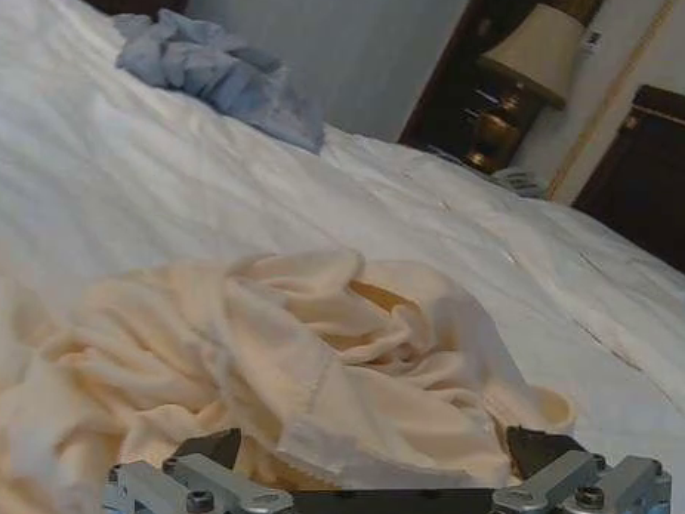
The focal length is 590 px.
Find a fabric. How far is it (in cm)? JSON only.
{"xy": [185, 54], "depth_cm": 100.8}
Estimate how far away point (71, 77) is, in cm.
73.5
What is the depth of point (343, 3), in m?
3.41
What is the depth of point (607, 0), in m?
2.58
